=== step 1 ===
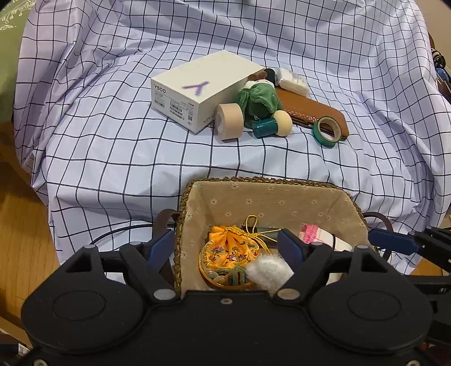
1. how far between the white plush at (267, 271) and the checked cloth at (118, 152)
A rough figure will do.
about 232 mm
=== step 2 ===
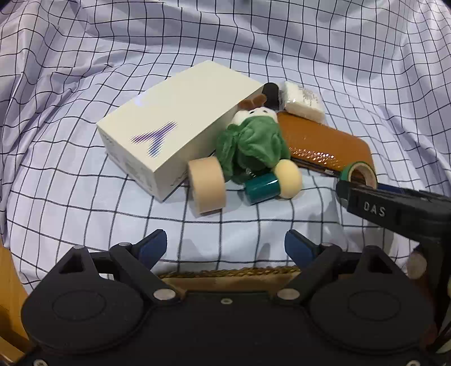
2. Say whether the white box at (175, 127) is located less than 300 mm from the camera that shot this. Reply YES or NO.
YES
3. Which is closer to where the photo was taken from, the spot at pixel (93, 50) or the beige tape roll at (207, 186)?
the beige tape roll at (207, 186)
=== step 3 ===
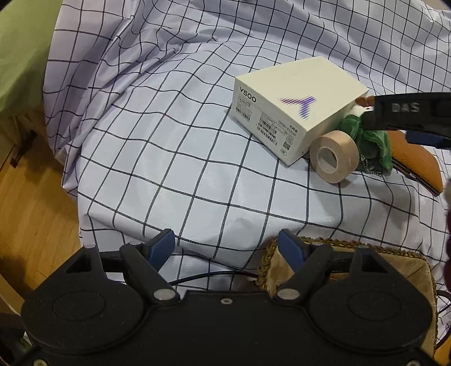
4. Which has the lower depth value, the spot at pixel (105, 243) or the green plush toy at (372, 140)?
the green plush toy at (372, 140)
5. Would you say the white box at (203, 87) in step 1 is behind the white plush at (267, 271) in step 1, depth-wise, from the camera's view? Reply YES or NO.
YES
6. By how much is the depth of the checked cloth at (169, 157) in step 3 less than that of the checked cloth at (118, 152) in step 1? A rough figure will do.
43 mm
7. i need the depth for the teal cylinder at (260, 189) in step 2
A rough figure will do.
about 190 mm
